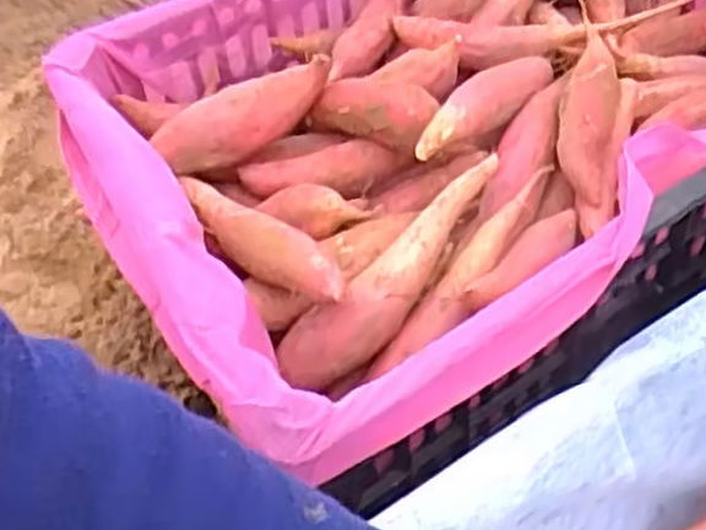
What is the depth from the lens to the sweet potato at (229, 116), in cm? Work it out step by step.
Edge pixels: (153, 149), (328, 64)
Physical size parallel to the image plane ≈ 13.0 cm
Size in pixels = √((328 - 153)² + (149 - 64)²) = 195 px
Focal length ≈ 930 px
Distance = focal length · physical size / size in pixels = 930 · 13.0 / 195 = 62.0 cm
